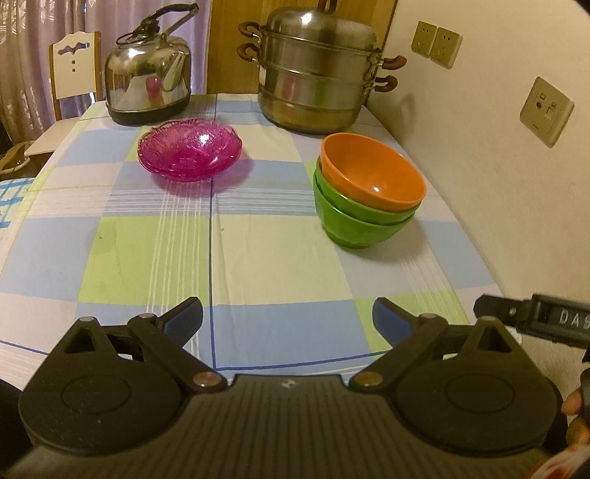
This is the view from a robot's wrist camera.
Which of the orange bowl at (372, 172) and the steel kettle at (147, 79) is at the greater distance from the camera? the steel kettle
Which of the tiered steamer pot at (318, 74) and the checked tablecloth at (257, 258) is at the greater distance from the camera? the tiered steamer pot
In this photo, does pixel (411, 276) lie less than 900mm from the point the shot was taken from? yep
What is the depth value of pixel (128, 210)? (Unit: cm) about 36.9cm
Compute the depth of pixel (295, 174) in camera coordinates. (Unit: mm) about 486mm
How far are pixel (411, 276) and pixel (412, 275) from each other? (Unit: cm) about 0.4cm
